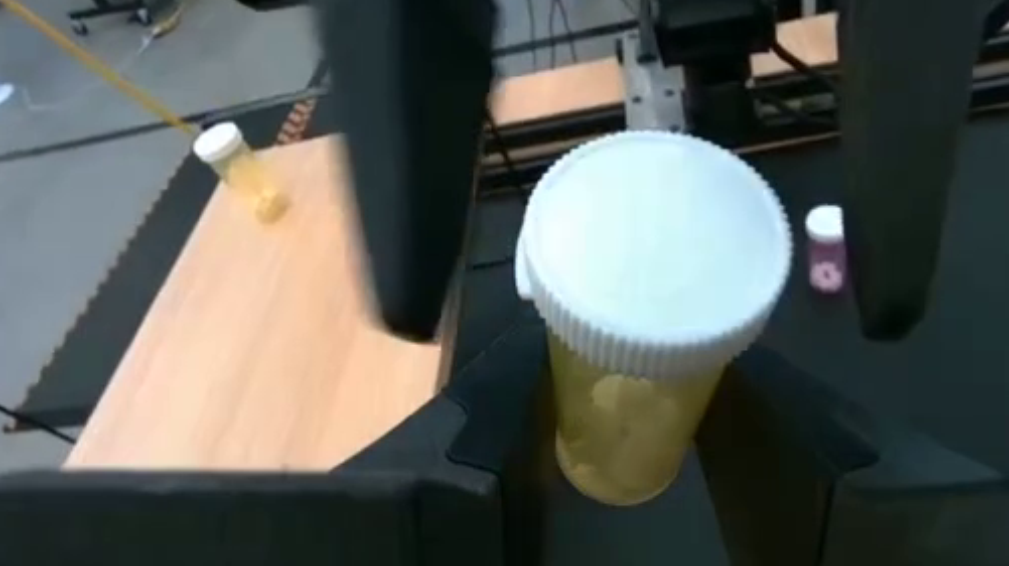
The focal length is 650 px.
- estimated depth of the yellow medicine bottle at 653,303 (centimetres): 5.9
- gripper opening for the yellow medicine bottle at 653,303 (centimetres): 2.3
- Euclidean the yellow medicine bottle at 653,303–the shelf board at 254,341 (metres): 0.332
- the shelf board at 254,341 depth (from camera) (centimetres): 34.1
